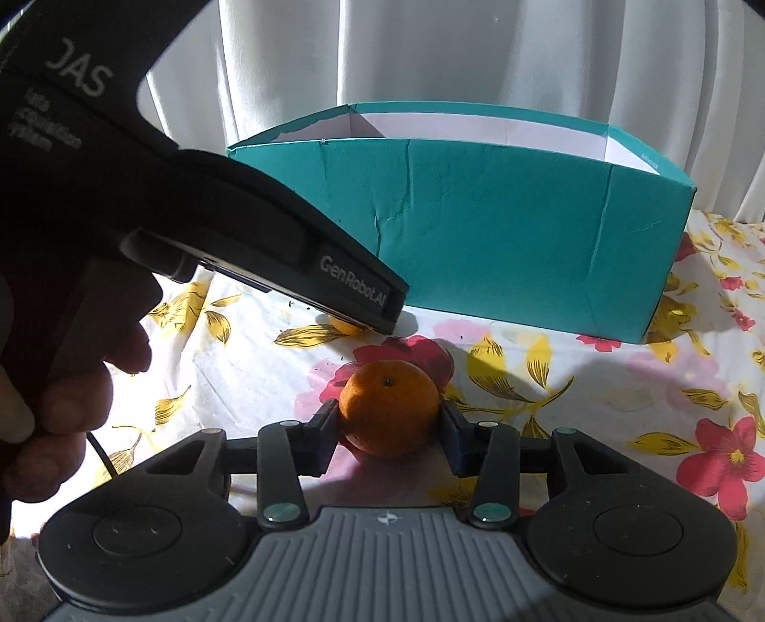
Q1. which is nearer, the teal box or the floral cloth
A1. the teal box

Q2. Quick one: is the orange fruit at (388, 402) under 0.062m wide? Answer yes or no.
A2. yes

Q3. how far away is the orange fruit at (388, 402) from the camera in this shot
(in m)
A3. 0.120m

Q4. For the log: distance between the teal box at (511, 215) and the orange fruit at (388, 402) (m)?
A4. 0.117m

